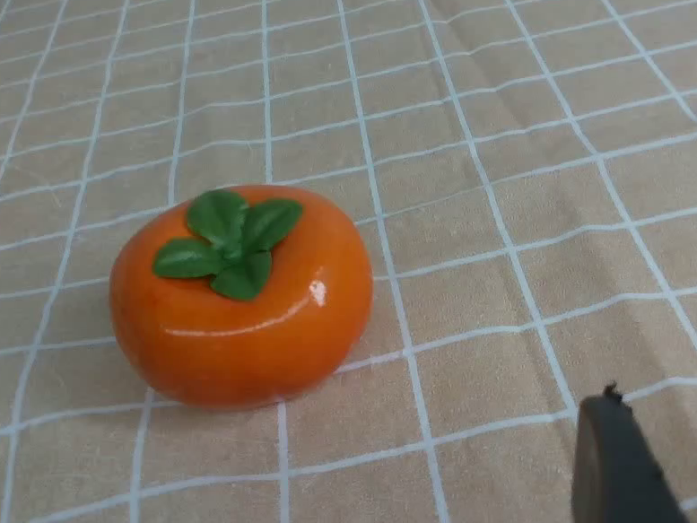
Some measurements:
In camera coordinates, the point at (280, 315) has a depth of 24.8 cm.
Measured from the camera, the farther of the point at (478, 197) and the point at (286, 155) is the point at (286, 155).
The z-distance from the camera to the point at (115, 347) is 32.2 cm.
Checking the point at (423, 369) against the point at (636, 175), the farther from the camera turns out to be the point at (636, 175).
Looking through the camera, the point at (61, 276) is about 36.3 cm away.
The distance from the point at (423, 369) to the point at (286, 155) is 15.6 cm.
